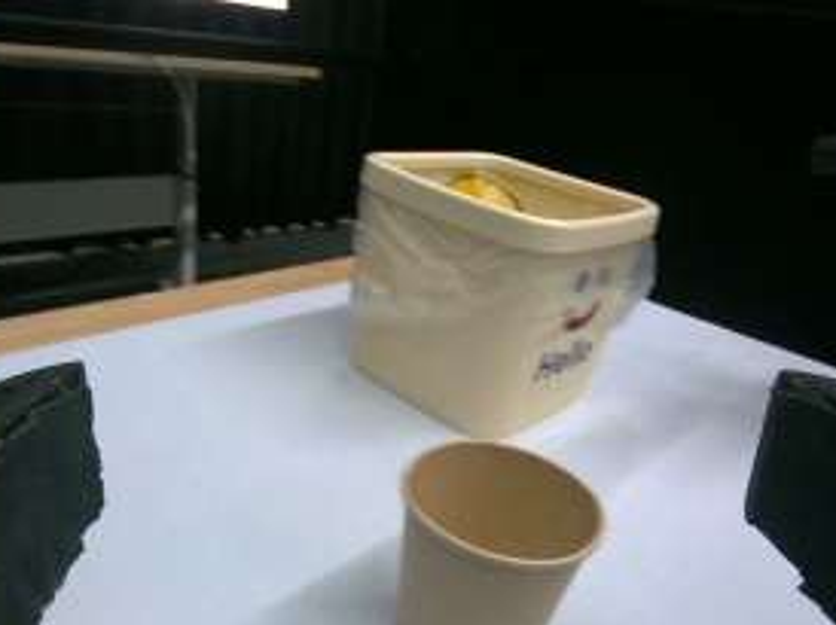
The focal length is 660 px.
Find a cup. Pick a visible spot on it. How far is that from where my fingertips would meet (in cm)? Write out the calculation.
Where the fingertips would meet: at (416, 410), depth ≈ 11.4 cm
Cup: at (501, 510), depth ≈ 27.9 cm
Forward = object depth - fingertip depth = 27.9 - 11.4 = 16.5 cm
Right of the fingertips ≈ 5.0 cm
Down from the fingertips ≈ 5.3 cm
Distance = sqrt(forward^2 + right^2 + down^2) = sqrt(16.5^2 + 5.0^2 + 5.3^2) = 18.0 cm
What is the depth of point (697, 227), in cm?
123.4
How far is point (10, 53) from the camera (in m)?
1.15
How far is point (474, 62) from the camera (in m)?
1.54
